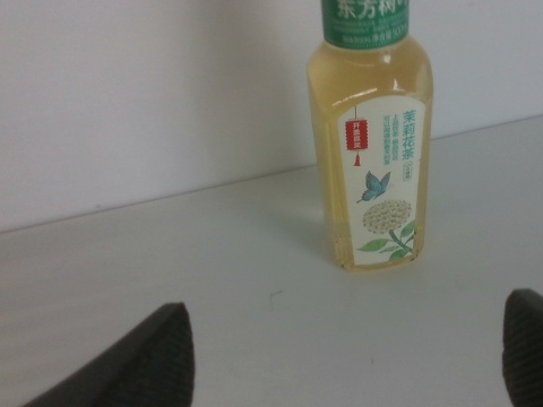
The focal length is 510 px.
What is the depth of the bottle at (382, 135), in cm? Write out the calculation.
Actual size: about 6.1 cm
Endpoints: (315, 135), (430, 135)
Size in the image = 430 - 315 = 115 px
Depth = focal length * actual size / size in the image = 510 * 6.1 / 115 = 27.1 cm
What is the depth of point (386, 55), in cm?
23.6
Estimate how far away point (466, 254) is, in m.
0.337
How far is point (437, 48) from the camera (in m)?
0.371
